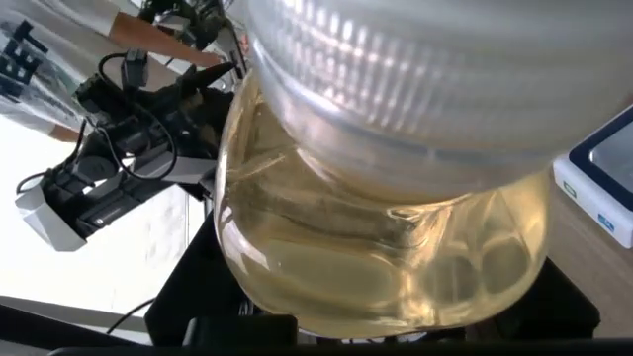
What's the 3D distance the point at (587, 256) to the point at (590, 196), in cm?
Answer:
6.9 cm.
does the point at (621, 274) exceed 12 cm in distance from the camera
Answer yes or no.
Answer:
Yes.
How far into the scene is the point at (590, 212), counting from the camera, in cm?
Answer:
30.7 cm.
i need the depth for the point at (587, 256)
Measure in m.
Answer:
0.320 m.
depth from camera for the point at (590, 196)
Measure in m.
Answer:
0.296 m.
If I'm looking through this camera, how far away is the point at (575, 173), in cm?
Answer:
31.2 cm.
